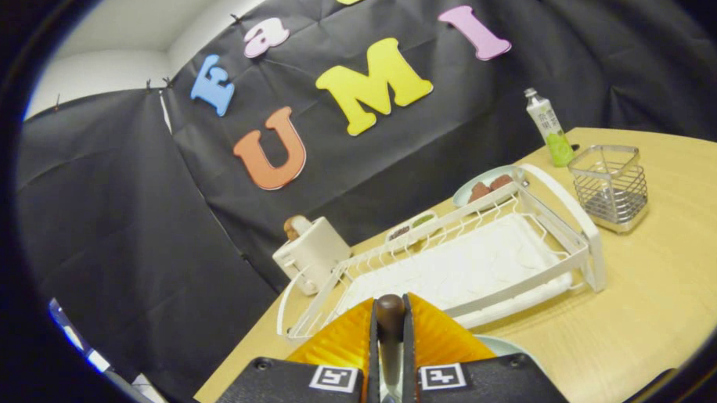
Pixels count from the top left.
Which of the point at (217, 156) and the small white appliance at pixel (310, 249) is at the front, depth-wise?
Looks like the small white appliance at pixel (310, 249).
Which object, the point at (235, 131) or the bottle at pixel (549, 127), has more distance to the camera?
The point at (235, 131) sits farther back.
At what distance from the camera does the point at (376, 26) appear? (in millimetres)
Around 766 millimetres.
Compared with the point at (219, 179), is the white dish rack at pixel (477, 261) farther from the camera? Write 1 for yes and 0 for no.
0
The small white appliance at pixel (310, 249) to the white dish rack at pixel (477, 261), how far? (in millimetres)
roughly 386 millimetres
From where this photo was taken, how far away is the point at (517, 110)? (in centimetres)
I'd estimate 71.2 centimetres.
